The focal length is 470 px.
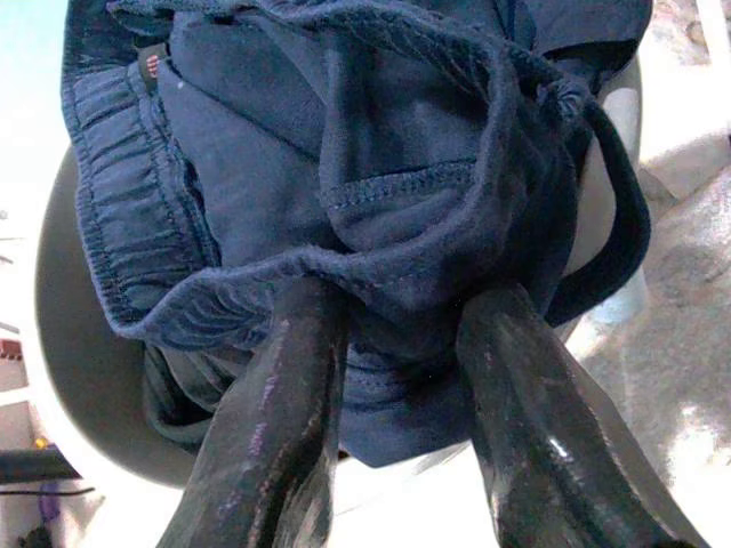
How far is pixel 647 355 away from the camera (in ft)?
1.932

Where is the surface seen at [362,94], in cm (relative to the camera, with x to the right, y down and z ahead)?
(-0.2, -4.5, 11.3)

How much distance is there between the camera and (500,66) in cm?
8.6

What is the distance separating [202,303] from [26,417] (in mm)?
1326

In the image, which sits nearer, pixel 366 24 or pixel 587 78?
pixel 366 24

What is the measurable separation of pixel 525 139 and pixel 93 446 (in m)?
0.235

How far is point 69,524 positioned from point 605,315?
105.2 cm

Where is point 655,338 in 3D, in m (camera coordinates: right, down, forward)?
(0.367, 0.080, 0.591)

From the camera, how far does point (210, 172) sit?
0.154 metres

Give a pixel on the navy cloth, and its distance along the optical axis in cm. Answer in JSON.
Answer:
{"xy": [378, 171], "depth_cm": 10.9}

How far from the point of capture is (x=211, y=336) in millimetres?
136

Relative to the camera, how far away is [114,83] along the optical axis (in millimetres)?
211

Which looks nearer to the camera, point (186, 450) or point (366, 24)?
point (366, 24)

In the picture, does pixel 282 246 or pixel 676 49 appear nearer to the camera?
pixel 282 246

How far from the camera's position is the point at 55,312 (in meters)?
0.268

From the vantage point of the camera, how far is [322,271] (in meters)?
0.085

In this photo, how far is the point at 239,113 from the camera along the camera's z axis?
153mm

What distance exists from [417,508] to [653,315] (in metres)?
0.415
